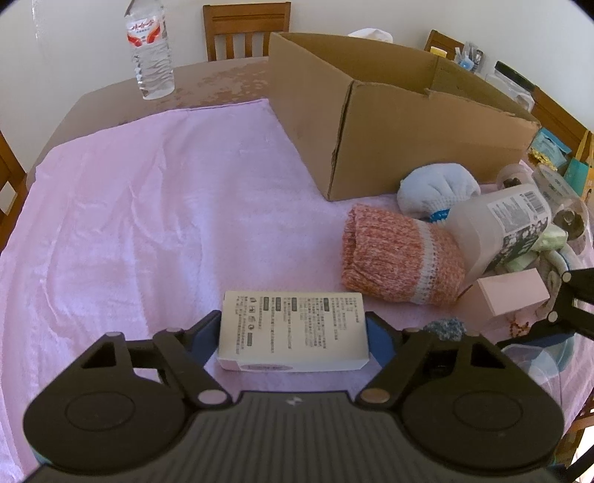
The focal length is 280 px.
### Is the pink cloth at pixel (148, 222) or the pink knit roll at pixel (401, 253) the nearer one?
The pink knit roll

### Which sits closer to the camera, the light blue sock ball at pixel (438, 189) or the white printed carton at pixel (293, 327), in this frame?
The white printed carton

### how far the pink knit roll at pixel (401, 253) from the open cardboard box at pixel (390, 111)
93 mm

### Which of the open cardboard box at pixel (390, 111) and the cotton-pad bottle at pixel (501, 226) is at the front, depth-wise?
The cotton-pad bottle

### Is the camera more than 200 mm away from the pink carton at pixel (512, 293)? Write 1 for yes and 0 for no.
0

